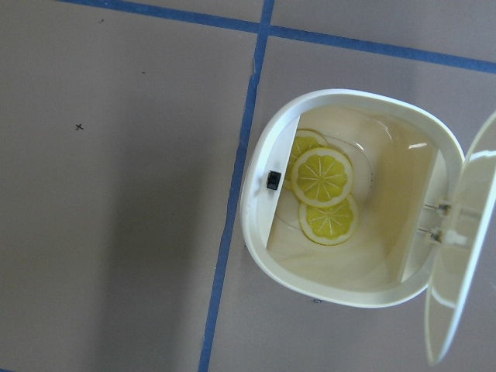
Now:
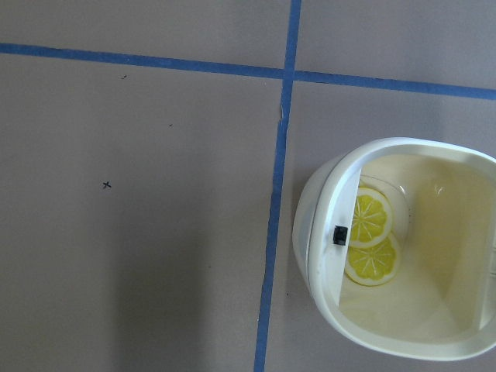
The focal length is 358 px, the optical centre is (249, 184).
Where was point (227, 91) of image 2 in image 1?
[201, 41]
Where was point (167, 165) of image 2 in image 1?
[138, 112]
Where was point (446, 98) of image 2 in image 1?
[421, 64]
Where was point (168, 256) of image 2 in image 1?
[134, 200]
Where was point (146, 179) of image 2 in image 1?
[117, 124]
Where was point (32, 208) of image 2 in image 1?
[9, 143]
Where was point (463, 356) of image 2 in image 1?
[380, 304]
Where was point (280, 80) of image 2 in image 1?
[255, 35]
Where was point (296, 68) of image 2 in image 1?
[272, 23]
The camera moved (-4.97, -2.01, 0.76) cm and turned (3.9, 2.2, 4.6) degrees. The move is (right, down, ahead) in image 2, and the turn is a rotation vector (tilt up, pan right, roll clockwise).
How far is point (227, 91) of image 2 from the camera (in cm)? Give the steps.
Same point in image 1: (201, 41)
Lens distortion: small
With the camera's turn undone = (201, 41) rotated by (-3.9, -2.2, -4.6) degrees = (178, 72)
Parallax in x = 178 − 227 = -49 px
Pixels from centre = 178 − 249 = -71 px
Depth = (focal length × move right − pixels from centre × move ahead) / parallax = (358 × (-4.97) − (-71) × 0.76) / (-49) = (-1779.26 − (-53.96)) / (-49) = -1725.3 / (-49) = 35.2 cm
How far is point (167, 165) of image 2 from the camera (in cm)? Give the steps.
Same point in image 1: (138, 112)
Lens distortion: small
With the camera's turn undone = (138, 112) rotated by (-3.9, -2.2, -4.6) degrees = (120, 146)
Parallax in x = 120 − 167 = -47 px
Pixels from centre = 120 − 249 = -129 px
Depth = (focal length × move right − pixels from centre × move ahead) / parallax = (358 × (-4.97) − (-129) × 0.76) / (-47) = (-1779.26 − (-98.04)) / (-47) = -1681.22 / (-47) = 35.8 cm
